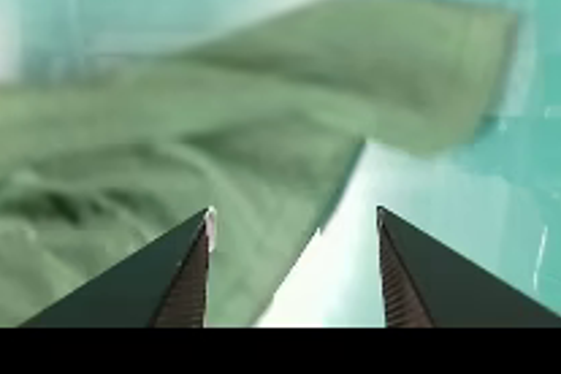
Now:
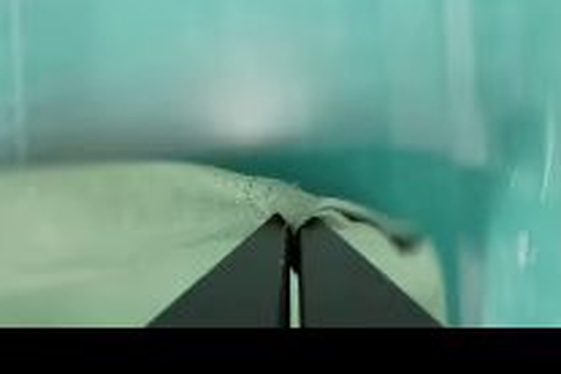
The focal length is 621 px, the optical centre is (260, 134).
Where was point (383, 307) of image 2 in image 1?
on the gripper
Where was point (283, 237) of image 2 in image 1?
on the gripper
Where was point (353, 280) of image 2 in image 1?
on the gripper
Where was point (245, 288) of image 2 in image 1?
on the gripper
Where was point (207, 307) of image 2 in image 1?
on the gripper
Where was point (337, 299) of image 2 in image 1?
on the gripper
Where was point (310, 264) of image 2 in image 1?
on the gripper
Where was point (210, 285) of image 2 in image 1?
on the gripper
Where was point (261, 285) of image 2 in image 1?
on the gripper
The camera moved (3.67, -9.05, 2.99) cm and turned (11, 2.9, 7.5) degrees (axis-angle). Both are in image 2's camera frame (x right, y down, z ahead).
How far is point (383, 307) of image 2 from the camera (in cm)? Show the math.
Match in image 1: it moves with the camera, so can't triangulate
Depth ≈ 11.2 cm
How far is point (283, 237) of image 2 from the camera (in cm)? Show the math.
Match in image 1: it moves with the camera, so can't triangulate
Depth ≈ 14.8 cm
